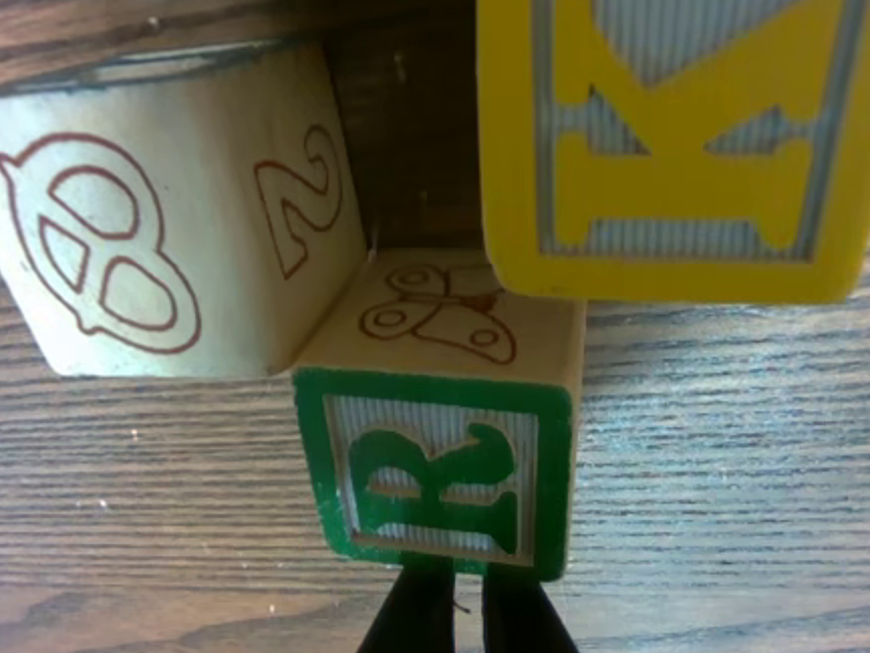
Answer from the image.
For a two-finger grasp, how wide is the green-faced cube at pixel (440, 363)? 0.030 m
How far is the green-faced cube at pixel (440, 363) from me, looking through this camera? 0.067 m
